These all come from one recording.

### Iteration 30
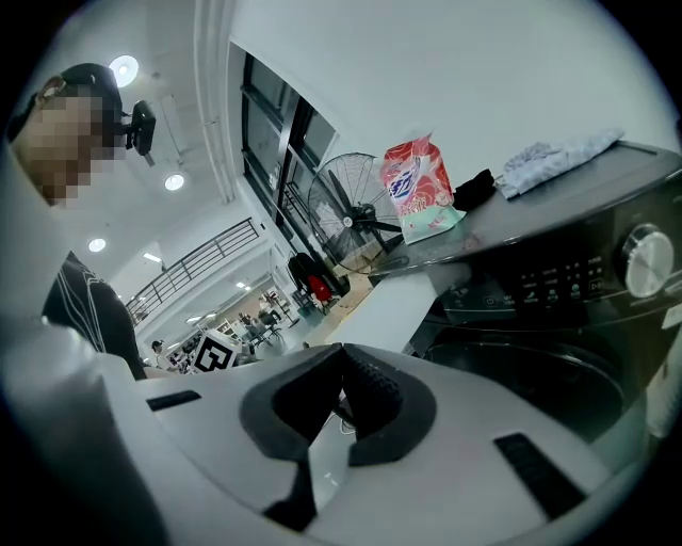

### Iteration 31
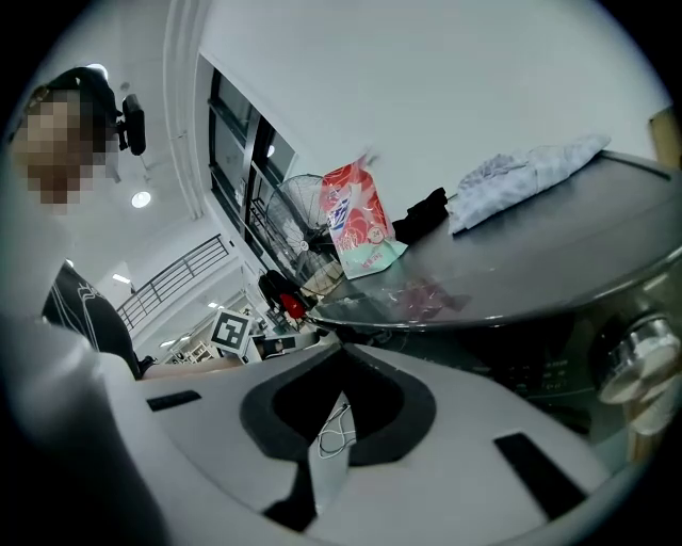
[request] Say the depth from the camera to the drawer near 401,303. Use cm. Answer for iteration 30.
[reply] 27.4
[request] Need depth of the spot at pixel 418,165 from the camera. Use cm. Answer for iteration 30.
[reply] 31.0
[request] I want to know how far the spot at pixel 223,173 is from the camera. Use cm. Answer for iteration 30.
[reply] 357.8
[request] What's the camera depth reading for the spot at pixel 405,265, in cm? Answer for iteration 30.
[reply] 30.9
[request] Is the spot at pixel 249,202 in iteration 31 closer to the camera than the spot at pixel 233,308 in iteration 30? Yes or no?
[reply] Yes
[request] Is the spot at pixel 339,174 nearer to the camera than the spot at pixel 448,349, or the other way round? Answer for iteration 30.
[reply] spot at pixel 448,349
